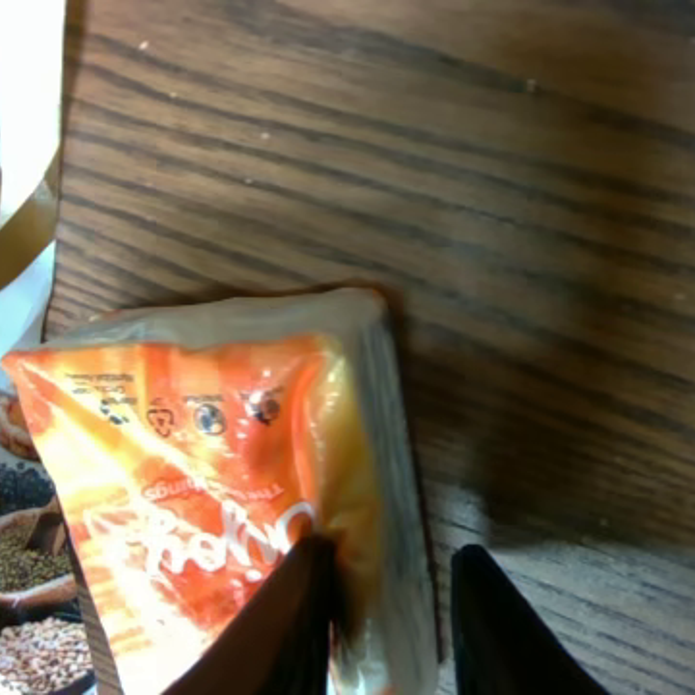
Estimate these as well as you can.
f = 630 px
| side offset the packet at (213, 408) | Left: 1.0 inches |
